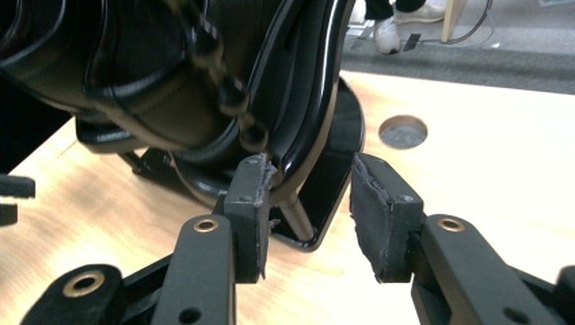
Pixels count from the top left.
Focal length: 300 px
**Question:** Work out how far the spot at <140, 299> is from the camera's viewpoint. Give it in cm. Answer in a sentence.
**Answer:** The spot at <140, 299> lies at roughly 6.2 cm from the camera.

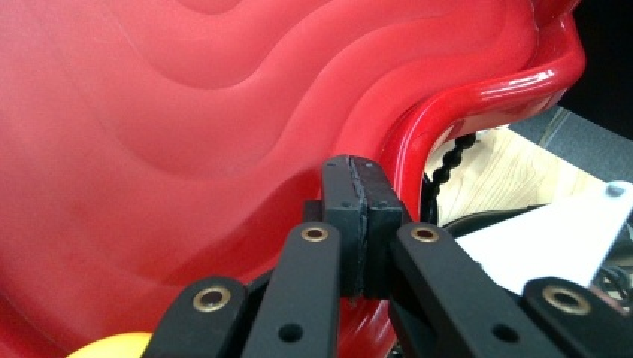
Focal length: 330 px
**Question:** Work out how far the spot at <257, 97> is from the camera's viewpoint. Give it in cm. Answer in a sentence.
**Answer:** The spot at <257, 97> lies at roughly 11.9 cm from the camera.

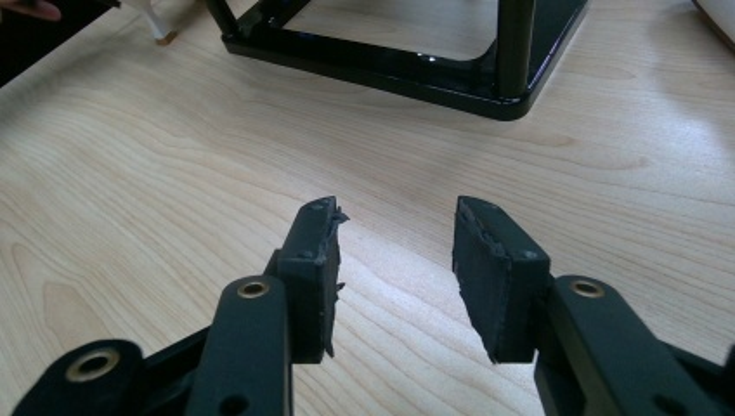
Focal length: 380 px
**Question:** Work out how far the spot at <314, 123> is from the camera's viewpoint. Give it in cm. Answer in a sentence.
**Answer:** The spot at <314, 123> lies at roughly 25.5 cm from the camera.

